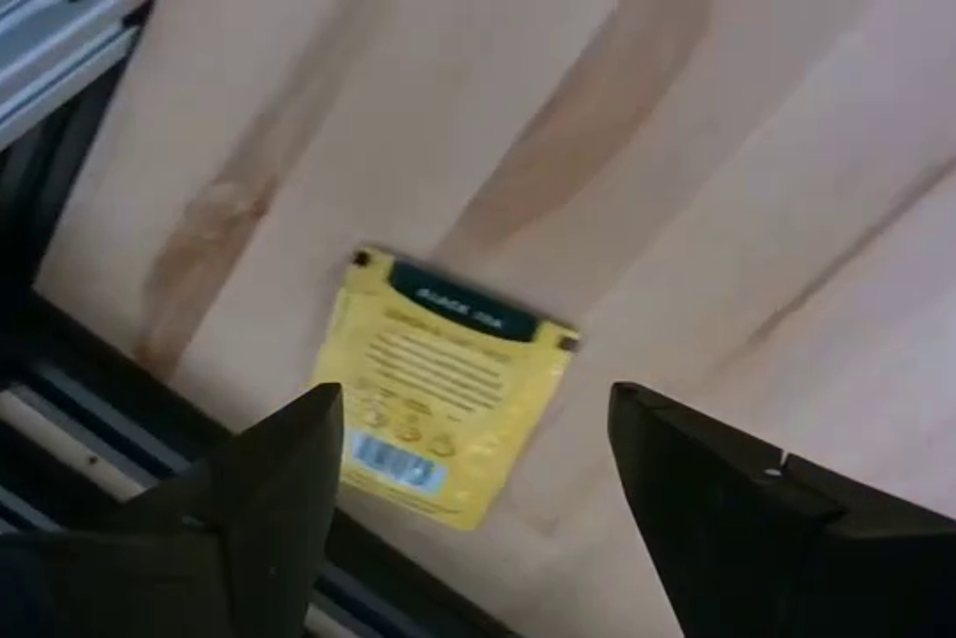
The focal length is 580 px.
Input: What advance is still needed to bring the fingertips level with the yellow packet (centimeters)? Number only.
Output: 5.1
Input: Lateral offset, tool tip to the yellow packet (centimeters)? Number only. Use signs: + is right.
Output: -0.7
